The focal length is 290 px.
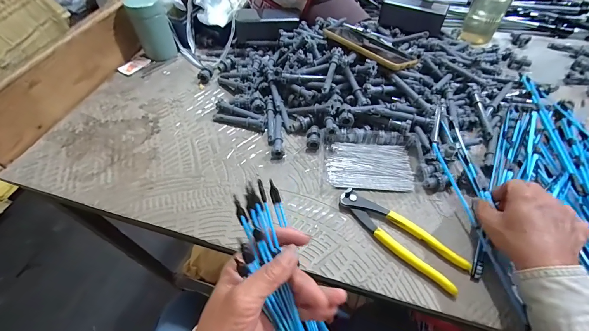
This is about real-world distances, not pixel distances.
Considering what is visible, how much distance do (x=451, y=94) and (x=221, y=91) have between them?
404mm

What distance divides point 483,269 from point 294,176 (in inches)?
10.18

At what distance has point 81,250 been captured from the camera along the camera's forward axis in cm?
115.7

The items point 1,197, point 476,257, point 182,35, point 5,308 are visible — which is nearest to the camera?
point 476,257

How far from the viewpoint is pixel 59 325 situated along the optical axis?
0.974 m

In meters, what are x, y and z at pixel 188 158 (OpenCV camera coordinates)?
(-0.164, -0.011, 0.444)

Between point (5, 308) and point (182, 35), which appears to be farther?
point (5, 308)

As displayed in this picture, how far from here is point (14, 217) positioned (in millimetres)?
1220

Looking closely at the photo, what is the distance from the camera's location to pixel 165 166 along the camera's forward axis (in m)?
0.434

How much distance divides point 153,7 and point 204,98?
204mm

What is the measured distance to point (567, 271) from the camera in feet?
0.843

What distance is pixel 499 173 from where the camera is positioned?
39.7 centimetres

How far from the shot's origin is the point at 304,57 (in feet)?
1.661

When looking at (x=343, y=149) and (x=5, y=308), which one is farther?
(x=5, y=308)

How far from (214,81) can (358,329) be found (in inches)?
20.78

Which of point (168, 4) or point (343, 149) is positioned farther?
point (168, 4)

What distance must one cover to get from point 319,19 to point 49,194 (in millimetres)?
556

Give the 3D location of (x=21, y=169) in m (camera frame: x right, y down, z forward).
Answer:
(-0.406, 0.007, 0.427)

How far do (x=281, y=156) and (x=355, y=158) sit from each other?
0.113 meters

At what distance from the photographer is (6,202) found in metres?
1.210

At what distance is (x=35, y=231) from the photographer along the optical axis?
1.222m

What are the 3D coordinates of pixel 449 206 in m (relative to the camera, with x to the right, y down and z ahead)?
(0.211, 0.056, 0.389)

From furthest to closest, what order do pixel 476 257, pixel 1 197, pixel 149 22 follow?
pixel 1 197
pixel 149 22
pixel 476 257
